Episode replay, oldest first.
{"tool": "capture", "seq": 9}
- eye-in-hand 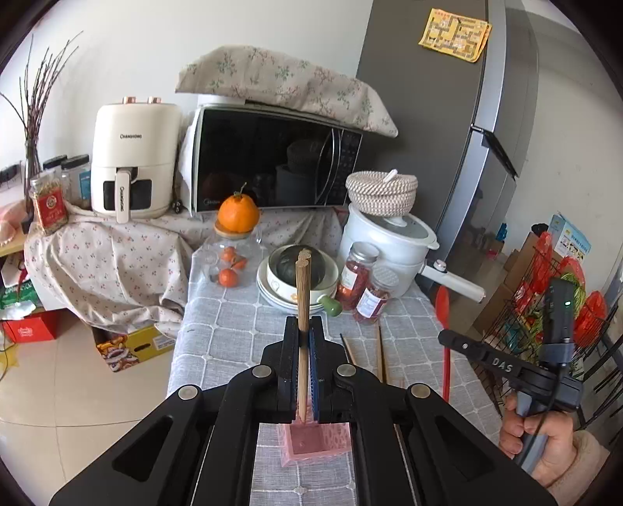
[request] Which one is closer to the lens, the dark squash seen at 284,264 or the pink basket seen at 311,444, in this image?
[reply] The pink basket
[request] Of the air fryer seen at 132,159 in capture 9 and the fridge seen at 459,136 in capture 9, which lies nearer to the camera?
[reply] The air fryer
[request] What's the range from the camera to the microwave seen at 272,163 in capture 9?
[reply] Roughly 554 millimeters
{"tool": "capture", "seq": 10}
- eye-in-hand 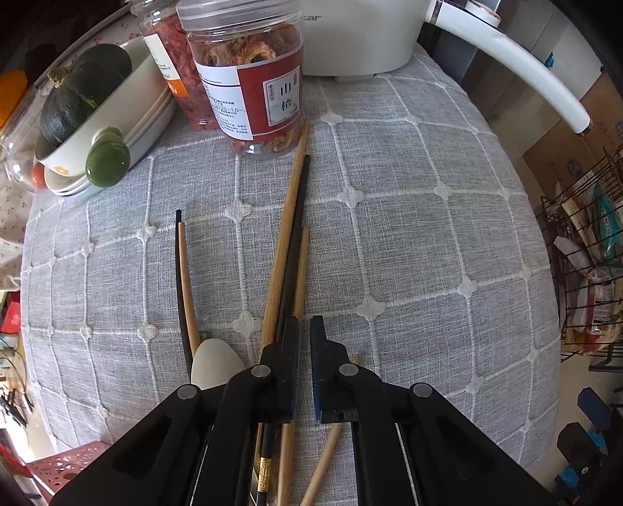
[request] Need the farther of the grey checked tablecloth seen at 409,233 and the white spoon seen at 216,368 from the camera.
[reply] The grey checked tablecloth
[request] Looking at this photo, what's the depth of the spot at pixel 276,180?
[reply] Roughly 153 millimeters
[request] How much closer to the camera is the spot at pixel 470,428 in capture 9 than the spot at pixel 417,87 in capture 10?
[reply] 130 millimeters
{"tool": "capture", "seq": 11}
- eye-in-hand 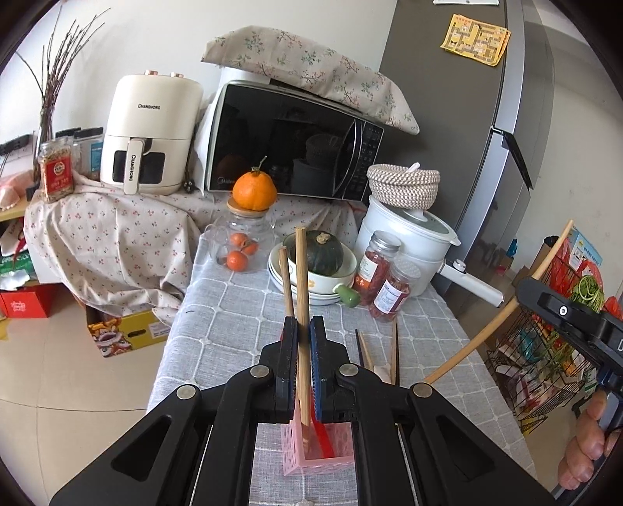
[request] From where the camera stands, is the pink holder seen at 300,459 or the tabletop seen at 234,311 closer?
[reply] The pink holder
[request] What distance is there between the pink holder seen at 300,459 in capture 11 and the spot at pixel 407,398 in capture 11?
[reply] Roughly 129 millimeters
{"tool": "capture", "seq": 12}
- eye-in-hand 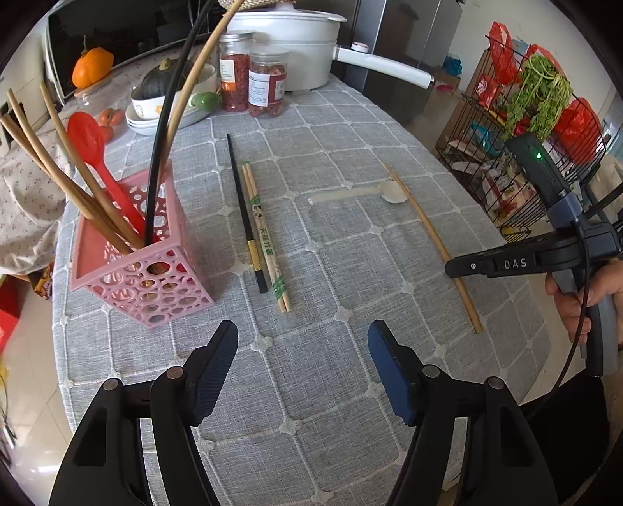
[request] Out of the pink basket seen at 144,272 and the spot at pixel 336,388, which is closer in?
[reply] The pink basket seen at 144,272
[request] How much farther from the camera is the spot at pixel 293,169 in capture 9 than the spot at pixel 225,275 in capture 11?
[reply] 148 millimeters
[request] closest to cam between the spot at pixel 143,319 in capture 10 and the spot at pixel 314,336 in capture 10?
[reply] The spot at pixel 314,336 in capture 10
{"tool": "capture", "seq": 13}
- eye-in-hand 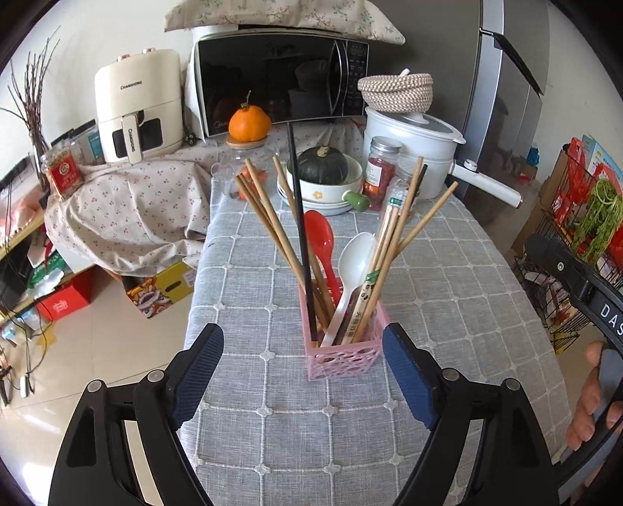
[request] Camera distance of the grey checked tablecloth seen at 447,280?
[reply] Roughly 356 millimeters
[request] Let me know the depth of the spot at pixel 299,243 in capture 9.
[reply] Roughly 795 millimeters
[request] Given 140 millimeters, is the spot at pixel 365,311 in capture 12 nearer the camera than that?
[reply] No
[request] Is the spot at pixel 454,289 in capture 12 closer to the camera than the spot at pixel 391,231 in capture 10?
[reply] No
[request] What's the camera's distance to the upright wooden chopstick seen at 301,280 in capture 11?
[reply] Roughly 143 millimeters
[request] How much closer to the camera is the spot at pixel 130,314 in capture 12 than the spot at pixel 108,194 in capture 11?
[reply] 250 millimeters
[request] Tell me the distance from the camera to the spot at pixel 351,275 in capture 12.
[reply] Roughly 218 millimeters
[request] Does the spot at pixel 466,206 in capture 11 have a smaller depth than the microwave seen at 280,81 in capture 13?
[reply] No
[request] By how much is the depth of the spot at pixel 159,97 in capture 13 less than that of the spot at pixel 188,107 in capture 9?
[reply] 195 millimeters
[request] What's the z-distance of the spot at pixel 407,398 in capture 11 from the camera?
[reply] Roughly 64 millimeters
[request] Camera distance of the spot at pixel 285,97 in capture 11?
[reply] Roughly 431 millimeters
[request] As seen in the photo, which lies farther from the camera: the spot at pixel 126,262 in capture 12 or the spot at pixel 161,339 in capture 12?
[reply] The spot at pixel 161,339 in capture 12
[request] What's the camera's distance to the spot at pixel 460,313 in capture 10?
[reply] Roughly 132 millimeters
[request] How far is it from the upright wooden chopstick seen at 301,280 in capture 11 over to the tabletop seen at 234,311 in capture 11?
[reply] Roughly 270 millimeters
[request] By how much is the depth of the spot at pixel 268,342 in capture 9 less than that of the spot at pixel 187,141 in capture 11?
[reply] 65 millimeters
